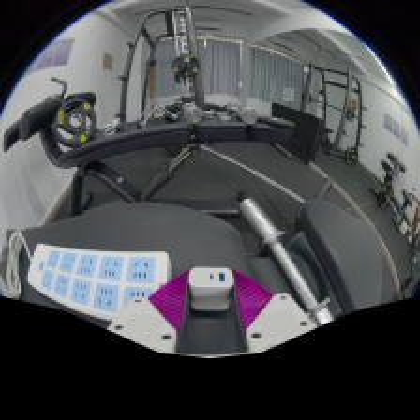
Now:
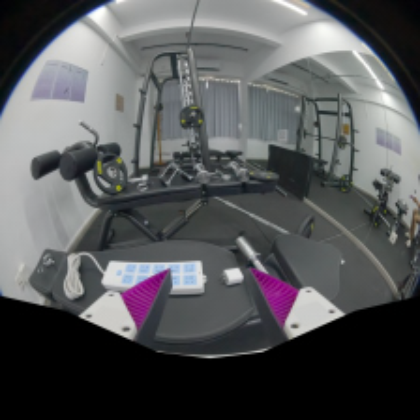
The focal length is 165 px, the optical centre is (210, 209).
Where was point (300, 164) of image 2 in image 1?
[308, 125]
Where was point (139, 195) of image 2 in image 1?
[104, 142]
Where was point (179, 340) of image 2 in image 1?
out of view
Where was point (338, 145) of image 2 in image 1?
[346, 116]
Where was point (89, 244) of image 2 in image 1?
[64, 213]
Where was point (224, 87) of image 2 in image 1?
[224, 46]
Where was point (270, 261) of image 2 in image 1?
[298, 244]
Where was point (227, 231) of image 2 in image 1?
[224, 191]
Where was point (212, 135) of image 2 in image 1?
[209, 92]
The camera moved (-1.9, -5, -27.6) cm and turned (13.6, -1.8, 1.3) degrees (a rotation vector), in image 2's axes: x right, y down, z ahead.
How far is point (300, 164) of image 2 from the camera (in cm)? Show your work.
Match in image 1: (308, 125)
Lens distortion: too large to triangulate
Estimated depth ~ 213.6 cm
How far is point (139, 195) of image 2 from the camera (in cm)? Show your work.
Match in image 1: (104, 142)
Lens distortion: too large to triangulate
Estimated depth ~ 83.4 cm
